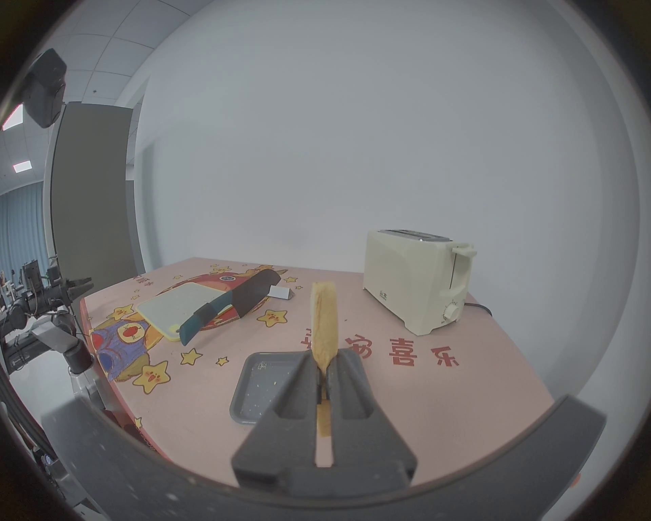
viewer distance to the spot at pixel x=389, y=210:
509 mm
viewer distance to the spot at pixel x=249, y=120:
545 mm
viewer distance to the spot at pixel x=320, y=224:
581 mm
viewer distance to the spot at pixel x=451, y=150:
407 mm
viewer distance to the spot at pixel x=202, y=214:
728 mm
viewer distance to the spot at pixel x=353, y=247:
569 mm
